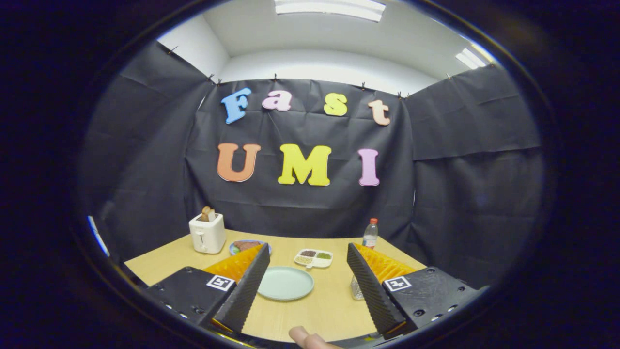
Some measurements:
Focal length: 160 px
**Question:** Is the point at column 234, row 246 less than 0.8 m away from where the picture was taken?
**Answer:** yes

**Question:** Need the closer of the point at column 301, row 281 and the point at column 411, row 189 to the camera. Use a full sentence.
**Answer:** When the point at column 301, row 281 and the point at column 411, row 189 are compared by distance to the camera, the closer is the point at column 301, row 281.

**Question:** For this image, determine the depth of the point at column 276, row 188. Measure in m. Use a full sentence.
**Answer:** Along the camera's viewing axis, the point at column 276, row 188 is 1.029 m out.

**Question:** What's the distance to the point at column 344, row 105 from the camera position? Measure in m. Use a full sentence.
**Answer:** Measured from the camera, the point at column 344, row 105 is 1.093 m away.

